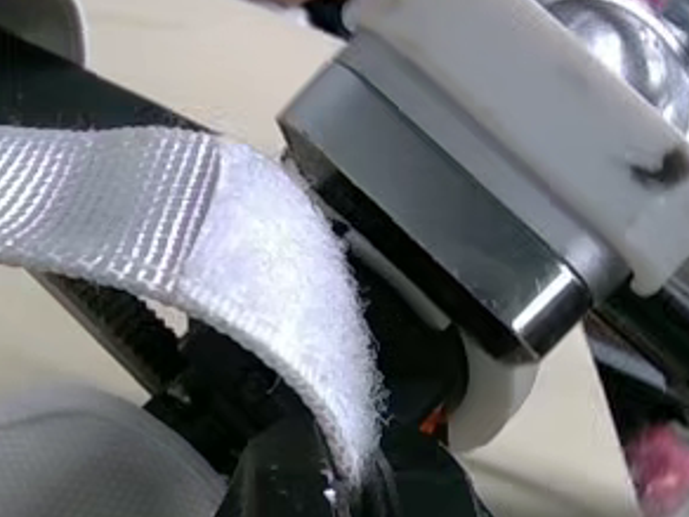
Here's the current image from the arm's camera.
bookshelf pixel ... not in this picture
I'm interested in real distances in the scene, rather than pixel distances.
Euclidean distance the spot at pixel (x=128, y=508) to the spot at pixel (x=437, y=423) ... 6 centimeters
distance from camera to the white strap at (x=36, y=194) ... 8 centimeters
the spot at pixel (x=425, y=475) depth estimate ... 8 centimeters
